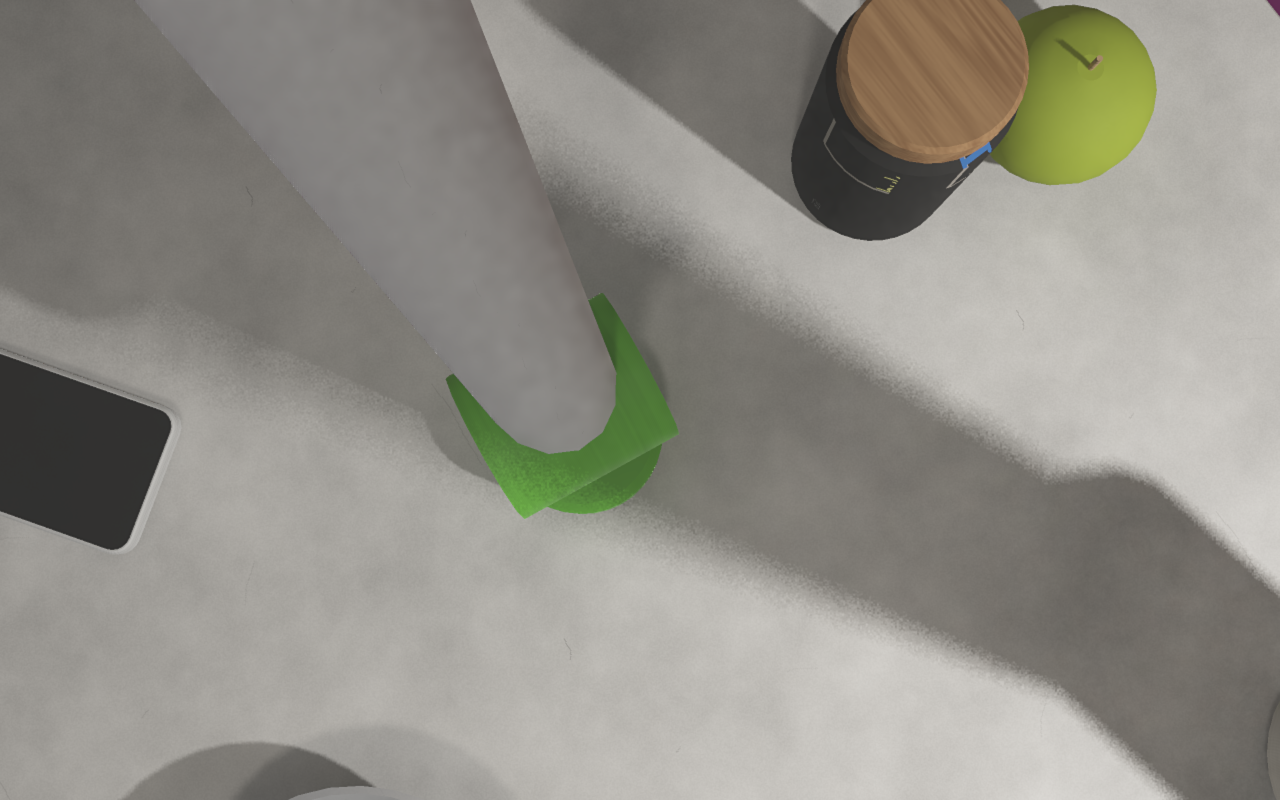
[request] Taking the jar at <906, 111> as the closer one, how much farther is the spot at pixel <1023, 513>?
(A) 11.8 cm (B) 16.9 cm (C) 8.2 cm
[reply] A
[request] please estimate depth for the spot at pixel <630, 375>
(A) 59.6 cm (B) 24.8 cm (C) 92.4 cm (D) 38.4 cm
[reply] D
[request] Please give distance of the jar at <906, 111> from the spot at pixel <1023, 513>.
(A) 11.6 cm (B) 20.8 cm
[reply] B
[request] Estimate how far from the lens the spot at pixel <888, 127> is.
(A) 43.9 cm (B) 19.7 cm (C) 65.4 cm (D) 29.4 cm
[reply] A
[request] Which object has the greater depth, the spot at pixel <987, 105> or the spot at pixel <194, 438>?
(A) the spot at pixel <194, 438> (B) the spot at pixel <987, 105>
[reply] A
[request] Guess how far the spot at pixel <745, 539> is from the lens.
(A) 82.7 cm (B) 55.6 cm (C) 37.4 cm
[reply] B
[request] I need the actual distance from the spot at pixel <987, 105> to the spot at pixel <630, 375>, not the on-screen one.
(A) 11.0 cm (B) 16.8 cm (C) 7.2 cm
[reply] B
